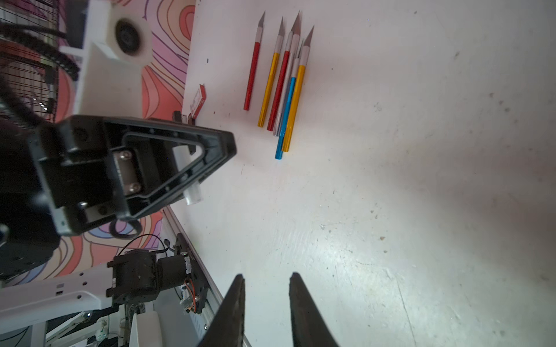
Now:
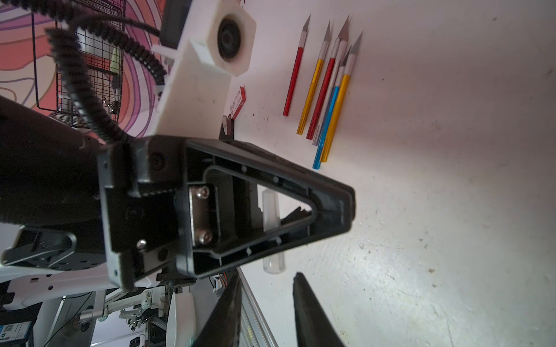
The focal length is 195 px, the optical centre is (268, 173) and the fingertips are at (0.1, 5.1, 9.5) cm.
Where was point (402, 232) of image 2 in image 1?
[356, 208]
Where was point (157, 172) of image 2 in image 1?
[83, 142]
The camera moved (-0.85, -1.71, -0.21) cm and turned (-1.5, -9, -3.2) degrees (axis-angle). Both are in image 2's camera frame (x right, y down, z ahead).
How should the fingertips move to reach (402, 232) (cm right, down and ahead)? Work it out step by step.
In image 1: (356, 208)
Lens distortion: small
With the camera's turn undone = (356, 208) rotated by (1.5, 9, 3.2) degrees = (393, 212)
Disparity in y = 212 − 232 = -20 px
Pixels from centre = 212 − 173 = 39 px
Depth = (focal length × move down − pixels from centre × move ahead) ÷ disparity = (195 × (-1.71) − 39 × (-0.21)) ÷ (-20) = (-333.45 − (-8.19)) ÷ (-20) = -325.26 ÷ (-20) = 16.3 cm
Right of the camera ≈ 11.3 cm
Down from the camera ≈ 4.7 cm
Offset = (right, down, depth) − fingertips = (11.3, 4.7, 16.3) − (0.1, 5.1, 9.5) = (11.2, -0.4, 6.8) cm
Between the fingers? no
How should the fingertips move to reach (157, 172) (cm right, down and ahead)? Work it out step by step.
In image 1: (83, 142)
Lens distortion: small
With the camera's turn undone = (83, 142) rotated by (1.5, 9, 3.2) degrees = (135, 132)
Disparity in y = 132 − 172 = -40 px
Pixels from centre = 132 − 173 = -41 px
Depth = (focal length × move down − pixels from centre × move ahead) ÷ disparity = (195 × (-1.71) − (-41) × (-0.21)) ÷ (-40) = (-333.45 − 8.61) ÷ (-40) = -342.06 ÷ (-40) = 8.6 cm
Right of the camera = (x − centre x) × depth ÷ focal length = (157 − 268) × 8.6 ÷ 195 = -4.9 cm
Down from the camera = (y − centre y) × depth ÷ focal length = (172 − 173) × 8.6 ÷ 195 = 0.0 cm
Offset = (right, down, depth) − fingertips = (-4.9, 0.0, 8.6) − (0.1, 5.1, 9.5) = (-5.0, -5.1, -0.9) cm
Between the fingers? no
